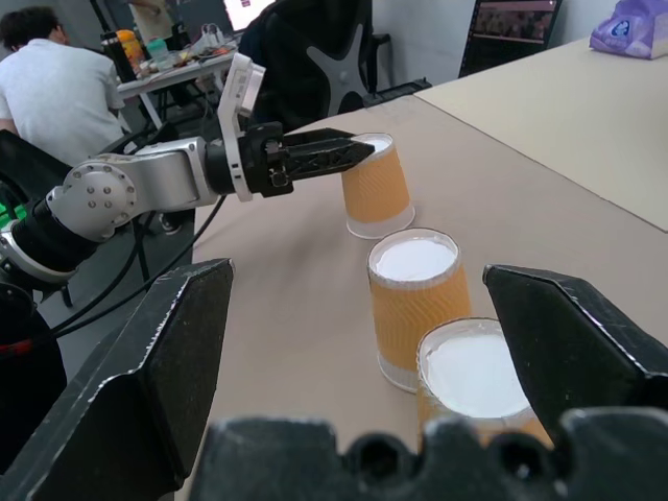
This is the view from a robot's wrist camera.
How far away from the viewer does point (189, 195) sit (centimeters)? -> 36.3 centimeters.
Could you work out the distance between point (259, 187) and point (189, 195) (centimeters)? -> 6.3 centimeters.
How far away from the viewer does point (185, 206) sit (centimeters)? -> 36.8 centimeters.
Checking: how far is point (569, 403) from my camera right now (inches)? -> 2.8 inches.
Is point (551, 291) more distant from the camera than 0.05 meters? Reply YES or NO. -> YES.
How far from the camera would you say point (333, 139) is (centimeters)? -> 35.6 centimeters.
